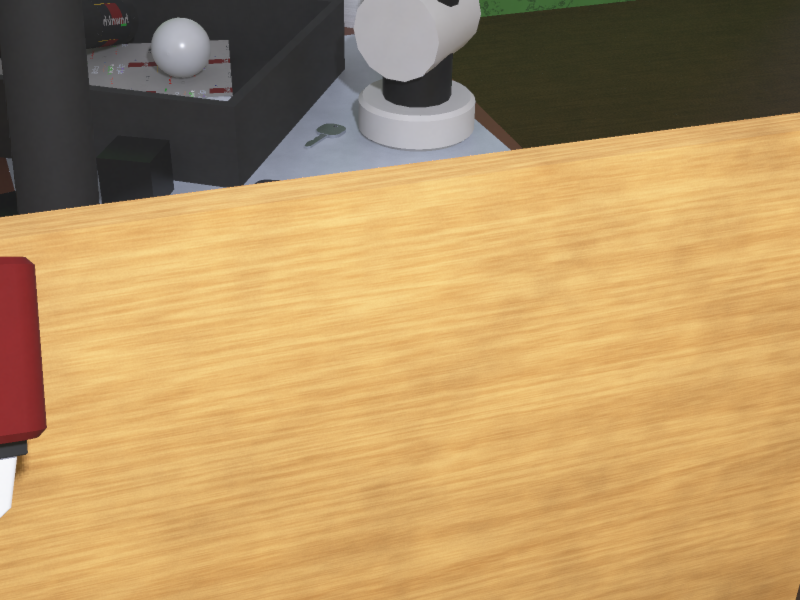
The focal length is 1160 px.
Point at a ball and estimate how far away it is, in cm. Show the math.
Location: (181, 47)
Endpoints: (151, 48), (210, 48)
Apparent span = 210 − 151 = 59 px
Physical span ≈ 5.5 cm
Depth = focal length × physical span ÷ apparent span = 1160 × 5.5 ÷ 59 = 108.1 cm
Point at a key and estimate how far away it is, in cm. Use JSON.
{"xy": [326, 133], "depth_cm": 108.3}
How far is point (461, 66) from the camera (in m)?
3.408
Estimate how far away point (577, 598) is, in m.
0.704
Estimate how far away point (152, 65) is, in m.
1.156
